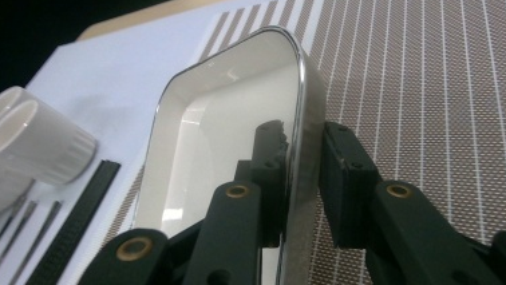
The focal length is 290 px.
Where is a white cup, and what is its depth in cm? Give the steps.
Pixel: (43, 147)
Endpoints: (14, 108), (46, 182)
Span in the image = sqrt((46 - 14)^2 + (182 - 108)^2) = 81 px
Actual span ≈ 7.9 cm
Depth = focal length * actual span / span in the image = 290 * 7.9 / 81 = 28.3 cm
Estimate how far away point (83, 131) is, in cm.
30.3
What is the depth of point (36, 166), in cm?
26.6
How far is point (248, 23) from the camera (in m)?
0.326
